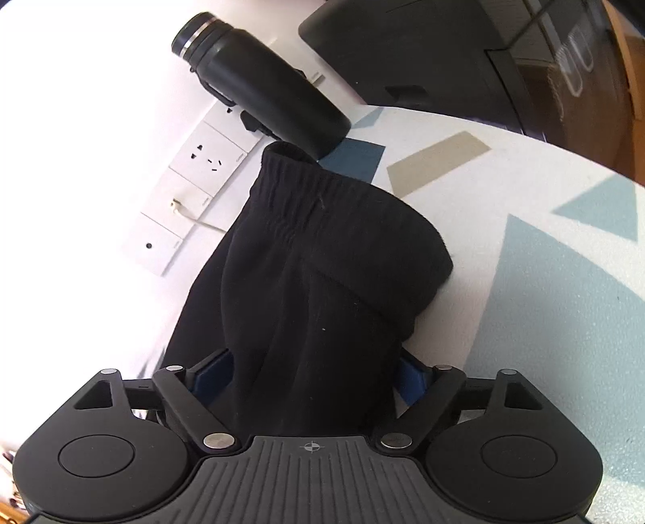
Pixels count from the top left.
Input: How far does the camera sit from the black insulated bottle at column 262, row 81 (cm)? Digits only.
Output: 28
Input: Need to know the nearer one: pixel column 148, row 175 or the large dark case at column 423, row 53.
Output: large dark case at column 423, row 53
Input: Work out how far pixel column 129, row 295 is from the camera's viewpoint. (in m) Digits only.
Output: 0.47
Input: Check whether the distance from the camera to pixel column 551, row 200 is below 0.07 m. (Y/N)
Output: N.
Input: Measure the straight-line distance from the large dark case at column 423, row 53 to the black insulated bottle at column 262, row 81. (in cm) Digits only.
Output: 18
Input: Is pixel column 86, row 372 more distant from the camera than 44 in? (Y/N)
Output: N.
